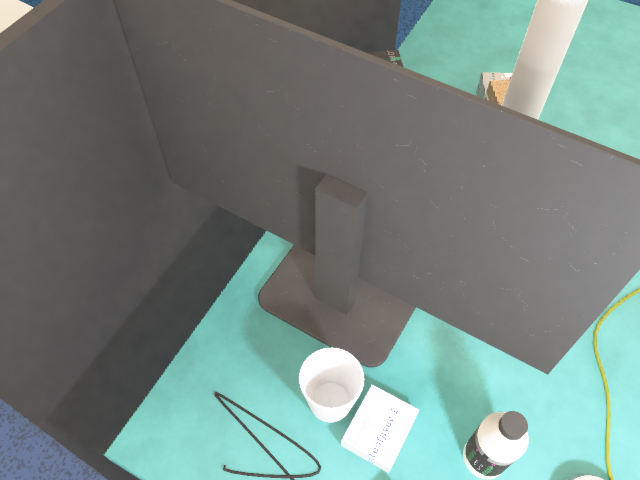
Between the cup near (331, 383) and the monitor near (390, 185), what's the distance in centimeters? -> 33.1 cm
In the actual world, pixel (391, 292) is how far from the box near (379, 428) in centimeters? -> 18.2 cm
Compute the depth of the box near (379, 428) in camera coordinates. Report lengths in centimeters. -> 79.0 cm
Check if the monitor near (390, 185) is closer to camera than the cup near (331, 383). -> Yes
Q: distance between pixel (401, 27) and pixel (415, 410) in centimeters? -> 188.7 cm
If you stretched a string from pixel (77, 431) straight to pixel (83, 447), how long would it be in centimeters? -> 6.0 cm
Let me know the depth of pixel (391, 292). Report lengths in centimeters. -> 83.4 cm
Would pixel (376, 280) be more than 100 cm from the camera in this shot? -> No
